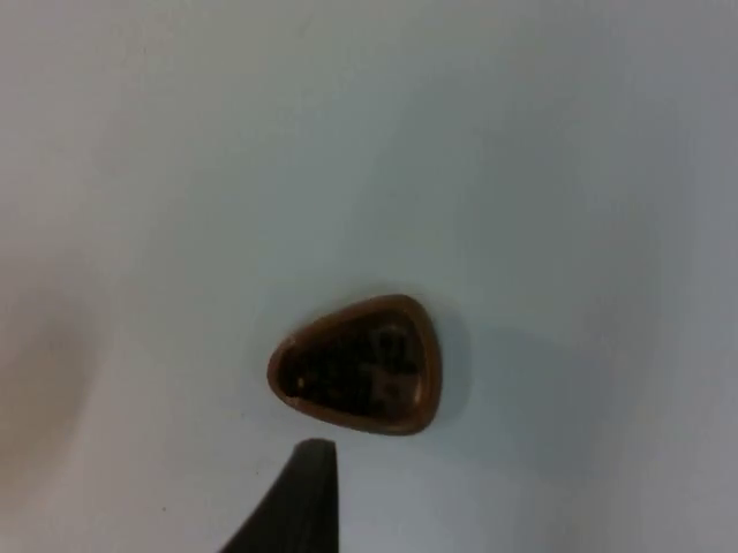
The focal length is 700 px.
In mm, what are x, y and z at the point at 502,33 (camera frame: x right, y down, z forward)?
(82, -161, 432)

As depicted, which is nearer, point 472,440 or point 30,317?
point 472,440

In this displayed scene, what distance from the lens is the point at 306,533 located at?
8.8 cm

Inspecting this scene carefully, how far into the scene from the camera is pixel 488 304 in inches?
15.65

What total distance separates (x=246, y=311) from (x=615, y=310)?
0.208m

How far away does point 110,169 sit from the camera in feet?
1.415

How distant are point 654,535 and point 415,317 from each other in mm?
167

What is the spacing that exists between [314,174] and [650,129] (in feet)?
0.651

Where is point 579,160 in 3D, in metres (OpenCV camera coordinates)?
(0.123, -0.079, 0.411)

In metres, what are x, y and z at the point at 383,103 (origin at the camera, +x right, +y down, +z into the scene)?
(0.010, -0.118, 0.428)

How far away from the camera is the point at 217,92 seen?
0.437 m

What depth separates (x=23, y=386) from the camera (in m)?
0.408

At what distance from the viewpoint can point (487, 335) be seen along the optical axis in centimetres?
39.4

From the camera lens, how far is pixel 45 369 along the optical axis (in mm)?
409

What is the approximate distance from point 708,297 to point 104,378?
0.341 meters

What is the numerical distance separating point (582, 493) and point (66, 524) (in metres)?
0.281

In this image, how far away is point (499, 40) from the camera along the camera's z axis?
0.431m

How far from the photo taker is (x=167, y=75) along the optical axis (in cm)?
44.2

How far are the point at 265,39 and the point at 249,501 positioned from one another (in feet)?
0.916

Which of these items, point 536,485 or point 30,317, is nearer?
point 536,485

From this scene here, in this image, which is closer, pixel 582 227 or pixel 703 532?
pixel 703 532
